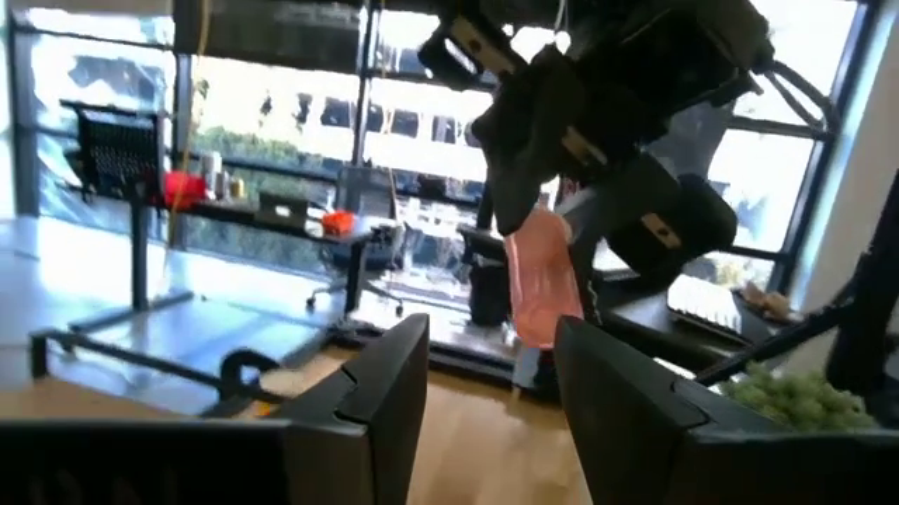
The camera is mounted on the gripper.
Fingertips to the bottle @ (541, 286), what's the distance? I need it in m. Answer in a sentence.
The fingertips are 0.074 m from the bottle @ (541, 286).
